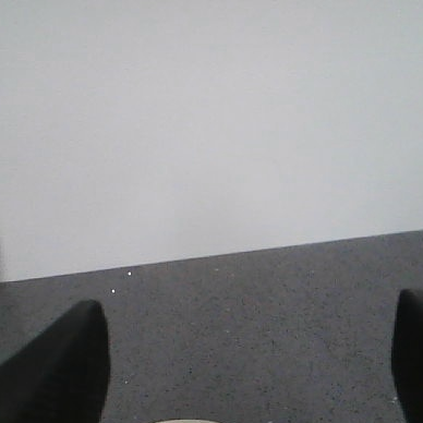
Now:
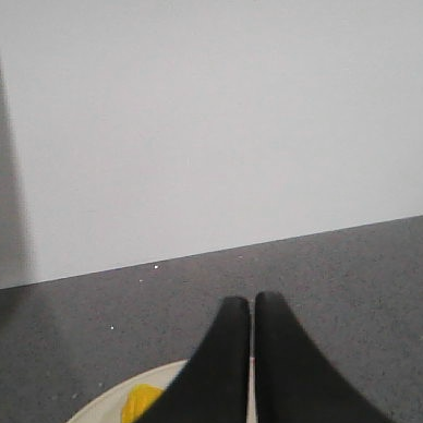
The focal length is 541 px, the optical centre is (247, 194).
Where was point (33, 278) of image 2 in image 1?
[1, 277]
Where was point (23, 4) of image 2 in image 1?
out of view
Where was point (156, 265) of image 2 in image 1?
[129, 271]
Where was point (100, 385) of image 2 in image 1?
out of view
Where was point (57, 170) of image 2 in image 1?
[25, 171]
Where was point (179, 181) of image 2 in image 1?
[155, 186]
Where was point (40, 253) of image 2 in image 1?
[8, 252]
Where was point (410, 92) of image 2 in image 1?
[399, 107]
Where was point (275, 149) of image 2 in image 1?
[257, 159]
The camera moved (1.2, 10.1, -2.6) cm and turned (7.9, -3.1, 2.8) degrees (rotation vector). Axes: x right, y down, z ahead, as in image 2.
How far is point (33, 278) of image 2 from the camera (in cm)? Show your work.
Match in image 1: (1, 277)
Lens distortion: small
With the camera's turn undone = (1, 277) rotated by (-7.9, 3.1, -2.8) degrees = (34, 364)
Parallax in y = 364 - 278 = 86 px
Pixels from centre = 364 - 194 = 170 px
Depth = (focal length * move down - pixels from centre * move ahead) / parallax = (541 * 10.1 - 170 * (-2.6)) / 86 = (5464.1 - (-442)) / 86 = 5906.1 / 86 = 68.7 cm
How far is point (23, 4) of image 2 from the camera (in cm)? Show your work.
Match in image 1: out of view, so can't triangulate
Estimated depth: about 60.7 cm
